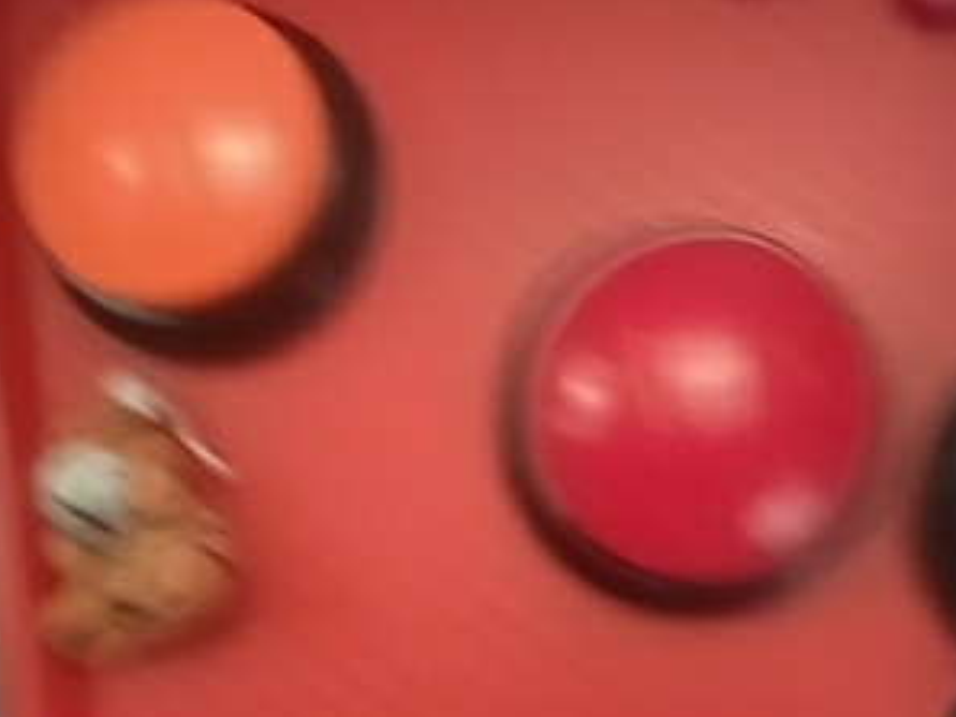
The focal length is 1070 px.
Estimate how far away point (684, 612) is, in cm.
24.7
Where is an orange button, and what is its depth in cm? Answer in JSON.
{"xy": [168, 149], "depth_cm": 23.0}
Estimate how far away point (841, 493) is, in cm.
22.3
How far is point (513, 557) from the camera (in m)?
0.25
